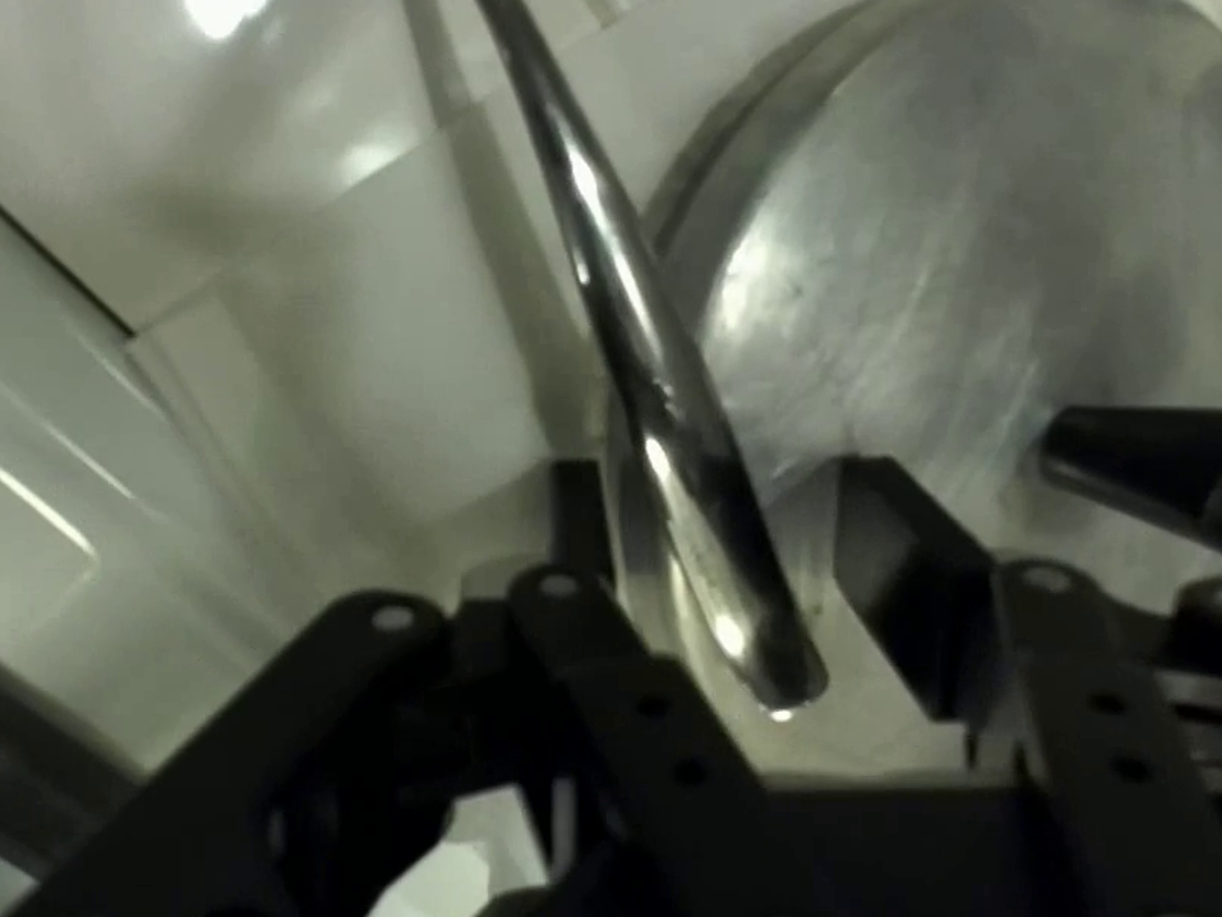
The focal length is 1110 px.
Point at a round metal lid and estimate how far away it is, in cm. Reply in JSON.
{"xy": [961, 218], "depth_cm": 17.2}
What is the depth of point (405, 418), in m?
0.165
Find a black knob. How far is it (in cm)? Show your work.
Location: (1175, 472)
Edges: (1165, 529), (1168, 407)
Size in the image = √((1168 − 1165)² + (529 − 407)²) = 122 px
Real size ≈ 1.9 cm
Depth = focal length × real size / size in the image = 1110 × 1.9 / 122 = 17.3 cm
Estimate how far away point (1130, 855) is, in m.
0.077
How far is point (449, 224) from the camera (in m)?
0.161
